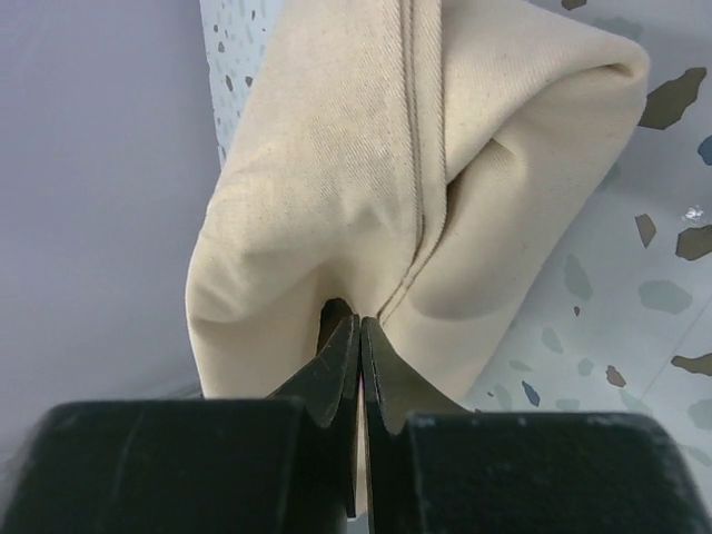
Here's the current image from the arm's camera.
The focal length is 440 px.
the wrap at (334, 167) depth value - 0.121 meters
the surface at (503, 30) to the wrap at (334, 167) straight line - 0.053 meters
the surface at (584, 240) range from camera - 0.201 meters
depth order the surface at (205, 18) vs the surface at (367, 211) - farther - the surface at (205, 18)
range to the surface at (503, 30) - 0.103 meters
